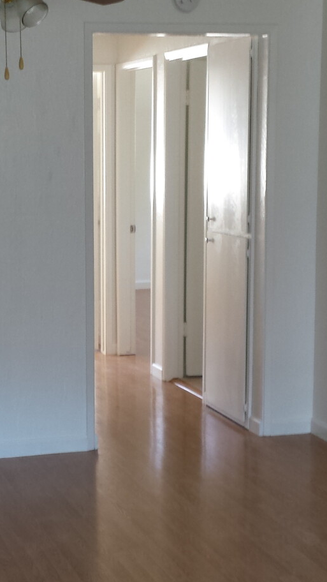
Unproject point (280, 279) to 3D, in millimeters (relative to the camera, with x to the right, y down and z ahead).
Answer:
(619, -56, 5816)

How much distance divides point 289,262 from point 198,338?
1.69 metres

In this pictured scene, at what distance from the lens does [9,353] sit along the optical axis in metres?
5.42

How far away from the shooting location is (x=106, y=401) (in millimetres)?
6681

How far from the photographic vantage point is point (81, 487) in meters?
5.02

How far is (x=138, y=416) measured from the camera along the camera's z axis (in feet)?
20.8

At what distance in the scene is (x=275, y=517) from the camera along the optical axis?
4620mm

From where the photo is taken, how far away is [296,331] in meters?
5.89

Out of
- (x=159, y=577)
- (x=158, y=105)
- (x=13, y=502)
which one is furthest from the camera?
(x=158, y=105)

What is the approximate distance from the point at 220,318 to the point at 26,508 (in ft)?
6.62

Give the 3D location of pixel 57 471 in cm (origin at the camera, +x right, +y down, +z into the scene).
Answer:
(-52, 89, 525)

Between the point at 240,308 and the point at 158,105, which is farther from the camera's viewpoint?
the point at 158,105

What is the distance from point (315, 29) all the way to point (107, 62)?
2.46 meters

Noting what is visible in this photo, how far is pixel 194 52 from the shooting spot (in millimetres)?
6678

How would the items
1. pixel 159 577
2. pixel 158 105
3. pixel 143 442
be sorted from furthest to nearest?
pixel 158 105 > pixel 143 442 > pixel 159 577

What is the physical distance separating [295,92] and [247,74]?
0.91 feet

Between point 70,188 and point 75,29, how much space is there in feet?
2.51

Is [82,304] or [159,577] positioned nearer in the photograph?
[159,577]

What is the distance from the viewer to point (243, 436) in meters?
5.88

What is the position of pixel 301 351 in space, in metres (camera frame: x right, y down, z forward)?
(0.75, 0.33, 5.91)

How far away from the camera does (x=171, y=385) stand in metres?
7.18

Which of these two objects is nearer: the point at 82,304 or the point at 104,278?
the point at 82,304

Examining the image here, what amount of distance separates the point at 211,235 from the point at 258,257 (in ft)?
2.06
